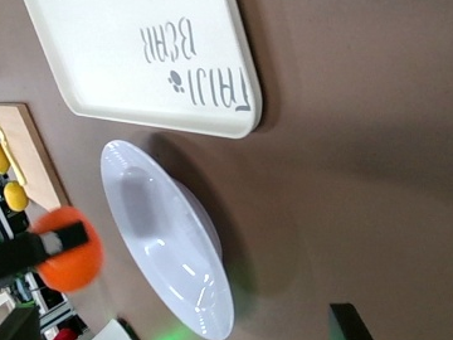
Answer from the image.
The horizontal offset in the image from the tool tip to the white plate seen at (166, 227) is 0.041 m to the left.
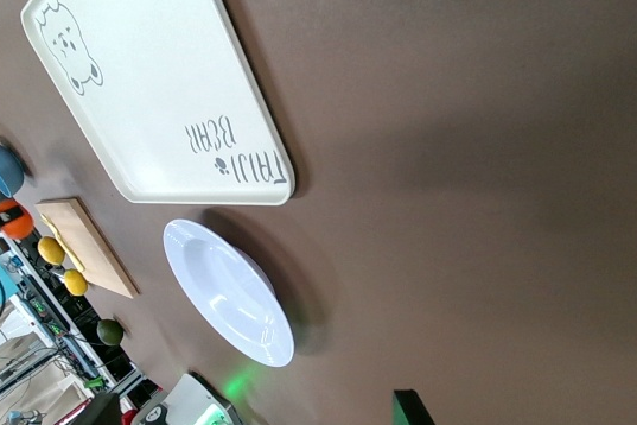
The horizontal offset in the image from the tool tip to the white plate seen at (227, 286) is 0.065 m to the left.
